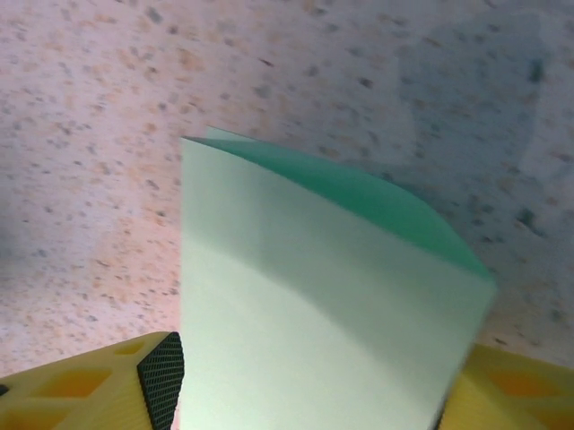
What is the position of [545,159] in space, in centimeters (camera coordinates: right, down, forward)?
(5.6, -1.3, 7.5)

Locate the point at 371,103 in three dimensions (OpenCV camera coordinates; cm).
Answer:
(2.0, -2.8, 8.5)

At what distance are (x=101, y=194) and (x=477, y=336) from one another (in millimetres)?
135

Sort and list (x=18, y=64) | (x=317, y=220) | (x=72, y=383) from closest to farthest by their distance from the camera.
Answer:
(x=72, y=383) → (x=317, y=220) → (x=18, y=64)

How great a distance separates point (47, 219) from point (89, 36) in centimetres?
8.3

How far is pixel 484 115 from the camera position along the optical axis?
0.077 m

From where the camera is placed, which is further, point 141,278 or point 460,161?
point 141,278

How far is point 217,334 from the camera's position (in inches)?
5.25

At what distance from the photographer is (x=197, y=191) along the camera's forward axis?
0.375ft

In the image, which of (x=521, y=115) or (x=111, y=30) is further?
(x=111, y=30)

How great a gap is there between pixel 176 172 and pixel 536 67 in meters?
0.100

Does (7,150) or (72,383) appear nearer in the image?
(72,383)

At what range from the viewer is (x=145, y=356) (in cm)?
7.4

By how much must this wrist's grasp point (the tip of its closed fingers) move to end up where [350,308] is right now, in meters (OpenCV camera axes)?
(0.017, -0.008, 0.010)

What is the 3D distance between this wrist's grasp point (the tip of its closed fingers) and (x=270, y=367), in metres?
0.040

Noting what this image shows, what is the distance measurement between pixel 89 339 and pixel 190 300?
0.078m

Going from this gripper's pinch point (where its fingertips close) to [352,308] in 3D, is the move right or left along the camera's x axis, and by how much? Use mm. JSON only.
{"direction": "right", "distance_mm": 17}

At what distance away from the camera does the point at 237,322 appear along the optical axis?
126mm

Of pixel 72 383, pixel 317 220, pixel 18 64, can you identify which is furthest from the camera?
pixel 18 64

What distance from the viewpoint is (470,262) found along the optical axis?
0.088 metres

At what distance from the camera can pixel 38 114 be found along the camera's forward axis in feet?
0.437

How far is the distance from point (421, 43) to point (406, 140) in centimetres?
2.1

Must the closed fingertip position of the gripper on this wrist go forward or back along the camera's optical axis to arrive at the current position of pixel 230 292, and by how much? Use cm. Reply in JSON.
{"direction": "forward", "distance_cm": 3.0}

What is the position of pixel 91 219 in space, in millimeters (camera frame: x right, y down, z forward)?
(-79, 1, 141)

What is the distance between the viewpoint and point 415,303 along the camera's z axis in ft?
0.303

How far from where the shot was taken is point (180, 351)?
93 mm

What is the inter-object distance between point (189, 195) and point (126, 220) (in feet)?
0.114
